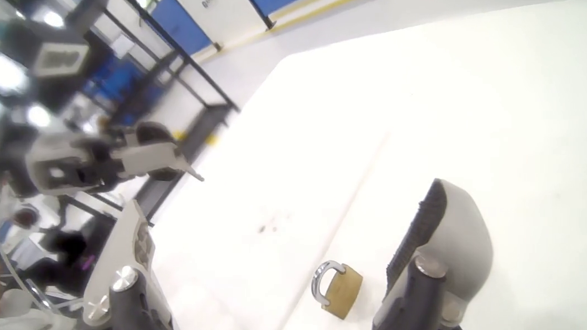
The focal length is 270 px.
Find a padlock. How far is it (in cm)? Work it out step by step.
Position in the image: (339, 289)
Opposite edges: (322, 308), (347, 265)
Size in pixels = sqrt((347 - 322)**2 + (308 - 265)**2) = 50 px
Physical size ~ 4.5 cm
Distance from the camera = focal length * physical size / size in pixels = 270 * 4.5 / 50 = 24.3 cm
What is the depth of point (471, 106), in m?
0.281
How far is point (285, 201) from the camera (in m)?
0.388
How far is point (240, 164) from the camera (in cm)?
53.4
